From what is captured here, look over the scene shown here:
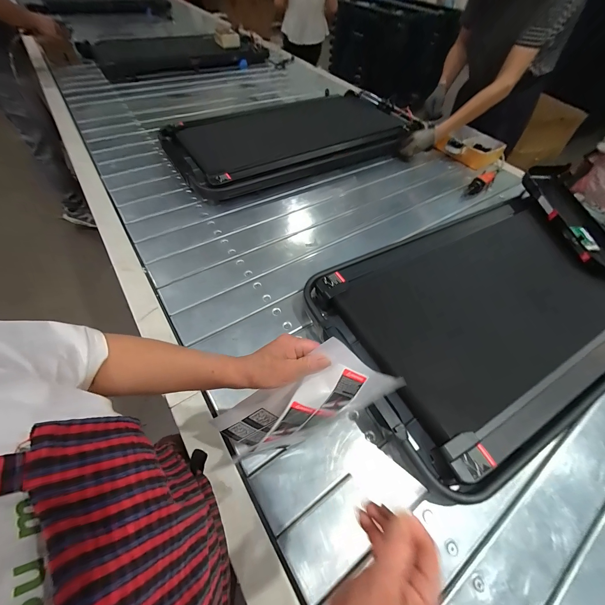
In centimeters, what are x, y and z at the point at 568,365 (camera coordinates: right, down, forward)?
(56.1, 13.3, 58.6)

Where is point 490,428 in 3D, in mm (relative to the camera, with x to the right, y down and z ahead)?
(344, 230, 507)

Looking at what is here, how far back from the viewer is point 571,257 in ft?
2.705

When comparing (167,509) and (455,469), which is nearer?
(167,509)

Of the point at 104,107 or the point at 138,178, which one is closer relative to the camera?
the point at 138,178

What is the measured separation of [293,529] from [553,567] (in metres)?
0.425

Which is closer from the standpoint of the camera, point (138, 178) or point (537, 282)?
point (537, 282)

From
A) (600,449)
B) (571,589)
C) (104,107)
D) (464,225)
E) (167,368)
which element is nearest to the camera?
(167,368)

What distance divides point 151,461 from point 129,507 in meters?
0.040

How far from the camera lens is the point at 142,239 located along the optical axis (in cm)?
84.7

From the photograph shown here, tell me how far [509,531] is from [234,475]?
0.485 m

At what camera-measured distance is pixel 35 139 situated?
1586 mm

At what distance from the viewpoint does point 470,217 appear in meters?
0.918

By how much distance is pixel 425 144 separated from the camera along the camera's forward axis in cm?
124.7

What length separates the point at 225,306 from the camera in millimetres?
706

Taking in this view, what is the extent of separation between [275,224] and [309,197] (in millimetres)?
201

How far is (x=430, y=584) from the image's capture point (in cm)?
20.7

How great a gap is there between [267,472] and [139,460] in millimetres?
339

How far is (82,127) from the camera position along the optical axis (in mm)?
1275

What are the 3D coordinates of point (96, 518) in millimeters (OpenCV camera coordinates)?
(-127, 133, 171)

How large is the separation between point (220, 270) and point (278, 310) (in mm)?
219

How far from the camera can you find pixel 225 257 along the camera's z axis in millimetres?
823

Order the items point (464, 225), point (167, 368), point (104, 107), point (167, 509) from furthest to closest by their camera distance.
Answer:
1. point (104, 107)
2. point (464, 225)
3. point (167, 368)
4. point (167, 509)
